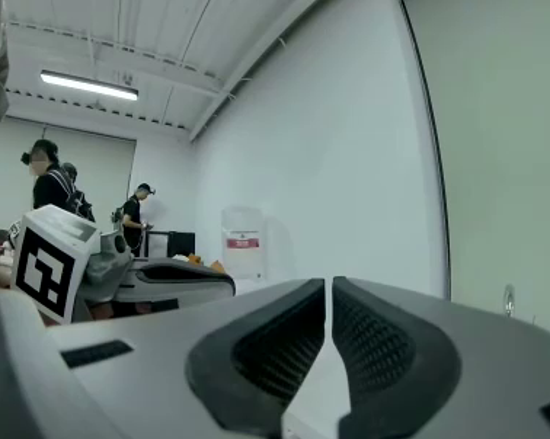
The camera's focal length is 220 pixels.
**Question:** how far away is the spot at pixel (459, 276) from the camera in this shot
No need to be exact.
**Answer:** 0.67 meters

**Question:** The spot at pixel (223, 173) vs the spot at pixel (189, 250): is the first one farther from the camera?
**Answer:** no

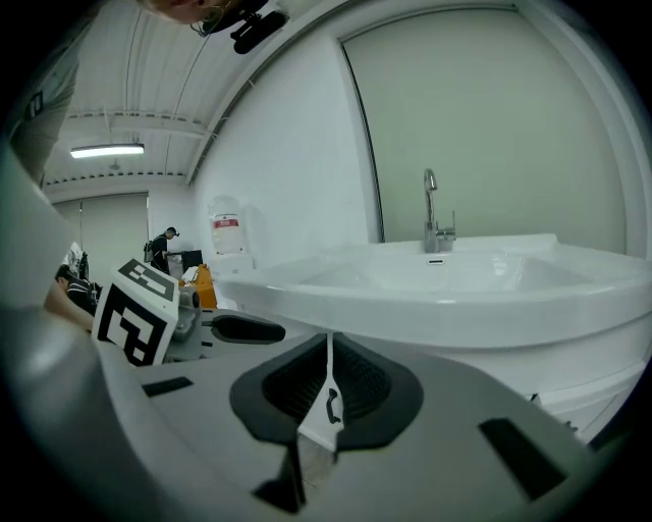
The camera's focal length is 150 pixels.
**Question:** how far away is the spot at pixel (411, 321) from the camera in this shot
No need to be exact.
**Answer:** 0.13 meters

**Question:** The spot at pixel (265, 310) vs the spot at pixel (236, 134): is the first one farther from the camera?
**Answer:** no

